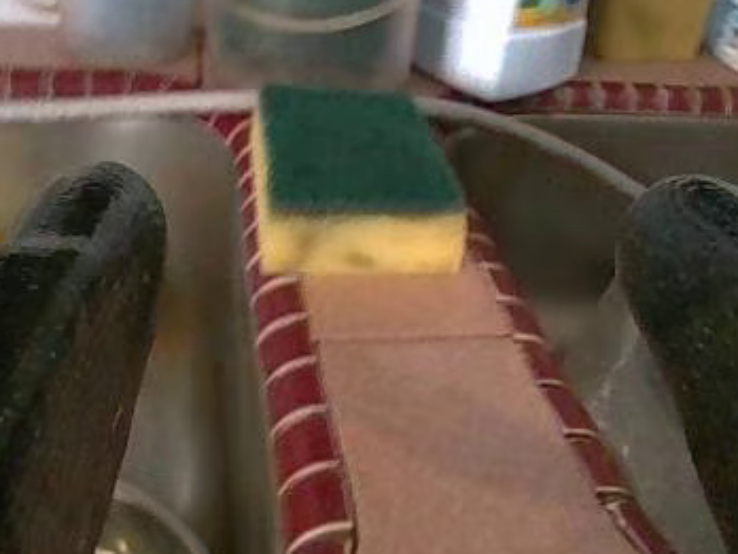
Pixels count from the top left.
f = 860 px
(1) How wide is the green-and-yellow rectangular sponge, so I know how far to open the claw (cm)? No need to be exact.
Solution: about 7 cm
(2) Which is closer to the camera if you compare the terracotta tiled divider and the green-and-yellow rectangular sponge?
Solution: the terracotta tiled divider
